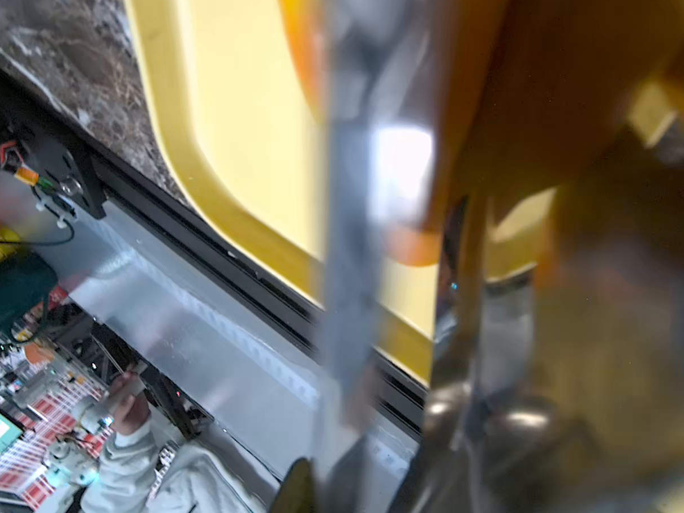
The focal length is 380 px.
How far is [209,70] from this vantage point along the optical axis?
0.386 ft

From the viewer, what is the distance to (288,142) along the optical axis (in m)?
0.118

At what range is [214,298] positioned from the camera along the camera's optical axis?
0.883 feet

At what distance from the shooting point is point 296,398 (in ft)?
0.994

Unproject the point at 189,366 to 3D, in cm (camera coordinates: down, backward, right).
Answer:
(12.3, -46.5, -18.3)

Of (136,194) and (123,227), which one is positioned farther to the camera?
(123,227)

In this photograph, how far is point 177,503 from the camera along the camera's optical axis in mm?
813

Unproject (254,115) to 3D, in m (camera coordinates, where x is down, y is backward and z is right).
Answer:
(-0.041, -0.119, -0.027)

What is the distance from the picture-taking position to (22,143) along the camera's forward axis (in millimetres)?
273

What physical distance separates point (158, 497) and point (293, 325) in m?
0.820

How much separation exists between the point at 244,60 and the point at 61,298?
0.740 m

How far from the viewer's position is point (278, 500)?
0.076 m

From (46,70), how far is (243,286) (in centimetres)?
14.8

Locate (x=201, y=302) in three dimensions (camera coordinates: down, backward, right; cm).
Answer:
(3.3, -29.0, -10.5)

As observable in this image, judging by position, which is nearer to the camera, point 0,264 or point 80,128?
point 80,128

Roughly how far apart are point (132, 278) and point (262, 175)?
0.945 ft

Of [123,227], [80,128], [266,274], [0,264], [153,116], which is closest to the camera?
[153,116]

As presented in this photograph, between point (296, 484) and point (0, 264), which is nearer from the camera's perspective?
point (296, 484)

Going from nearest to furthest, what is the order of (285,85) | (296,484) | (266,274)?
1. (296,484)
2. (285,85)
3. (266,274)

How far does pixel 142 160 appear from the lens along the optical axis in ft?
0.689

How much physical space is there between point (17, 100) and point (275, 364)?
0.226 metres

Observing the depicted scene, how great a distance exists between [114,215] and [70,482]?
66.3 centimetres

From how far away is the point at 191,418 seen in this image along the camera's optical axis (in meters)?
0.855
